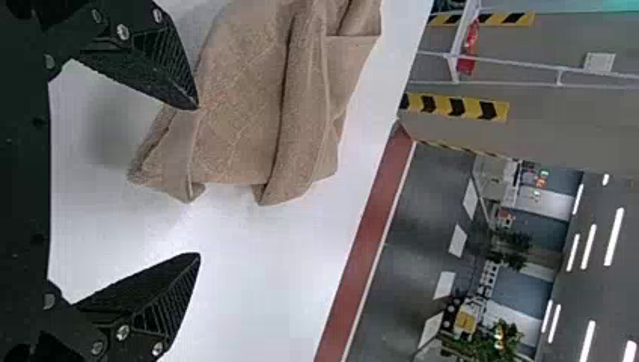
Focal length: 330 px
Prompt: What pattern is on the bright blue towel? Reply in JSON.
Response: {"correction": "the towel is brown, not bright blue", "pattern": "textured lines forming diamonds"}

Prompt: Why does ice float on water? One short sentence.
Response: Ice floats because it is less dense than liquid water.

Prompt: distance camera the spot at (418, 270)
(in cm) Answer in a sentence.
Response: From the lens, the spot at (418, 270) is about 454 cm away.

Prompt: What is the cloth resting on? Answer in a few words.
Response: A white table

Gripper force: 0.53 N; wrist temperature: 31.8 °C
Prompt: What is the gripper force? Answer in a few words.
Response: 0.53 N

Prompt: How far away from the viewer does the spot at (252, 55) sit? (in cm) Answer in a sentence.
Response: The camera sees the spot at (252, 55) at a depth of 28 cm.

Prompt: Which object has the greater depth, the spot at (345, 282) or the towel seen at (240, 98)? Answer in a sentence.
Response: Of the spot at (345, 282) and the towel seen at (240, 98), the one farther from the camera is the spot at (345, 282).

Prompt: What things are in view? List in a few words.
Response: Gripper jaws, towel, table, striped barriers, plants, ceiling lights

